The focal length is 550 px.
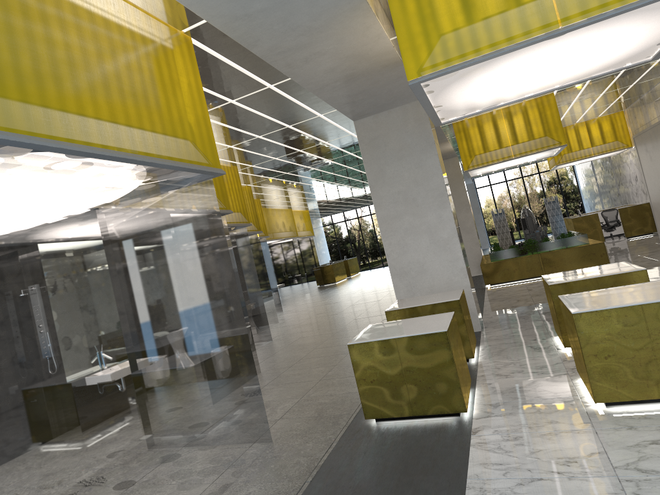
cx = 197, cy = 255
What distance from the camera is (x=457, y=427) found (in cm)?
673

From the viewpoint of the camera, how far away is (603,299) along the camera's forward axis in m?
6.67

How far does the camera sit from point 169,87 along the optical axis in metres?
7.08

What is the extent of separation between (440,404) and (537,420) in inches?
41.8

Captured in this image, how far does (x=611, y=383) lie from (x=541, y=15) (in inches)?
161

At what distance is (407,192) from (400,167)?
1.94 feet

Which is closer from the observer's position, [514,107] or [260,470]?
[260,470]

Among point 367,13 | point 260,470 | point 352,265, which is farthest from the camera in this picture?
point 352,265

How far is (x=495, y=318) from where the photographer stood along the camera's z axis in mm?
13259

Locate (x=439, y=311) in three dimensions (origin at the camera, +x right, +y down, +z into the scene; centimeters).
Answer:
(430, 99, 974)

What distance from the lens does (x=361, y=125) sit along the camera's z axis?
43.1 feet

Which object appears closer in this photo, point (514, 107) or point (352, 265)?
point (514, 107)

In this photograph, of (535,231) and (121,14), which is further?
(535,231)

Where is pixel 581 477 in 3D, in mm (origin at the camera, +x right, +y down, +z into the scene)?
(3407, 1965, 4883)

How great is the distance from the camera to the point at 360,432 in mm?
7345

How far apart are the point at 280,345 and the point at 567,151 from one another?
20.1 metres

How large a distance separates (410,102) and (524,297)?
704 centimetres

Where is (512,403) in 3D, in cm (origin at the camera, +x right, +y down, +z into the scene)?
(410, 192, 716)

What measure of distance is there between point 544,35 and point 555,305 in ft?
16.1

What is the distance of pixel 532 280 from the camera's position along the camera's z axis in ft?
61.3

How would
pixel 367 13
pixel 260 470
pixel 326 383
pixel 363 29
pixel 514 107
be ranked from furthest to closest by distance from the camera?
pixel 514 107 > pixel 326 383 > pixel 363 29 > pixel 367 13 > pixel 260 470

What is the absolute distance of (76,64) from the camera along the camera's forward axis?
5.46 metres

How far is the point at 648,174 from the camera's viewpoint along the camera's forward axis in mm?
23843
